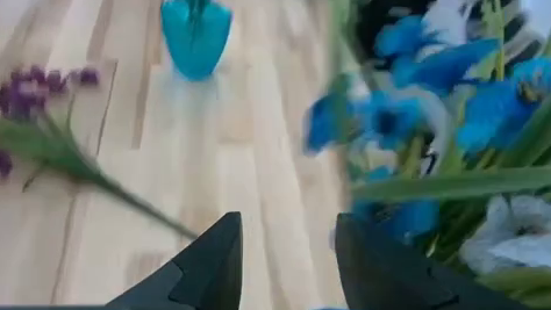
the spot at pixel <157, 188> depth estimate (mm):
408
range to the spot at pixel <226, 114> (mm):
516
farther target (the spot at pixel <174, 77>, the spot at pixel <16, 303>):
spot at pixel <174, 77>
the spot at pixel <174, 77> ↔ the spot at pixel <222, 70> distance (mm):
77
straight-line distance the spot at pixel <16, 303> to the spot at pixel <157, 188> (mm):
165
